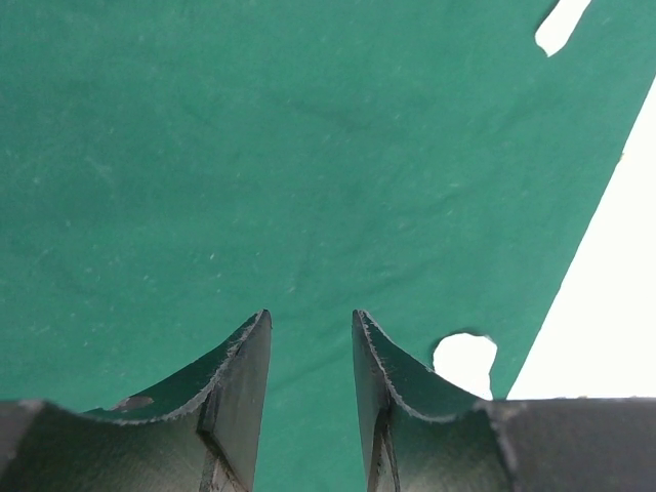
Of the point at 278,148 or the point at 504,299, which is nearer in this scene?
the point at 278,148

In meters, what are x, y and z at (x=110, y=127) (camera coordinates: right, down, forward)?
(-0.110, -0.060, 0.193)

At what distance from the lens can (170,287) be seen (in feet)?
0.753

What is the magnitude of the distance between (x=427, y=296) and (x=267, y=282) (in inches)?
4.69

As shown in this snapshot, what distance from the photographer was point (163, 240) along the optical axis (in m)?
0.220

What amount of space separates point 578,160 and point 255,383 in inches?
11.44

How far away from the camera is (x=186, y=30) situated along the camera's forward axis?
0.189 m

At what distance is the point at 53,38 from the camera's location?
0.573 feet

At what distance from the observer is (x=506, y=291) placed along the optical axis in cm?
31.5

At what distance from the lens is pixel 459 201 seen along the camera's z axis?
0.272m

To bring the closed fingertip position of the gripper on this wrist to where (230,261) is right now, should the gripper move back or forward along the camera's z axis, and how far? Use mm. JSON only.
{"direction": "forward", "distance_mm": 88}

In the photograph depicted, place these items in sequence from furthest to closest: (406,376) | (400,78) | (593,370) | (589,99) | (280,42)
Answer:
(593,370) > (589,99) > (400,78) > (280,42) > (406,376)

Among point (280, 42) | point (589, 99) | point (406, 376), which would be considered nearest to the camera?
point (406, 376)

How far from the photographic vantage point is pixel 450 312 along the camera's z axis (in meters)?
0.303

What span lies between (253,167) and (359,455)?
0.814 feet

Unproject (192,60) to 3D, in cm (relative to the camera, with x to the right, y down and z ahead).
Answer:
(-7.0, -9.2, 19.4)

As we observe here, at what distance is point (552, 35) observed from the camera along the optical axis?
250 millimetres

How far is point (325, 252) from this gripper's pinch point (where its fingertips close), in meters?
0.108

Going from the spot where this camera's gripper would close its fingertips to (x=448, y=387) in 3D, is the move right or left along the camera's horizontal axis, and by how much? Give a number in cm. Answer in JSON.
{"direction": "right", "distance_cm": 3.1}

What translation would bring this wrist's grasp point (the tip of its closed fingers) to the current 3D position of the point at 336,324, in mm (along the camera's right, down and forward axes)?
(10, 27, 126)

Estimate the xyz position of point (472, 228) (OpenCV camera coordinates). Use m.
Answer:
(0.097, -0.015, 0.283)

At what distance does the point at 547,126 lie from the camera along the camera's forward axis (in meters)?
0.274

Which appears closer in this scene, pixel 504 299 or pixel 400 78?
pixel 400 78

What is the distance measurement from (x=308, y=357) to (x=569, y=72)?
261mm

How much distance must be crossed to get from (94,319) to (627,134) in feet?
1.264

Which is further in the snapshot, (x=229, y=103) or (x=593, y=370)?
(x=593, y=370)

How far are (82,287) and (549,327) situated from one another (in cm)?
35.8
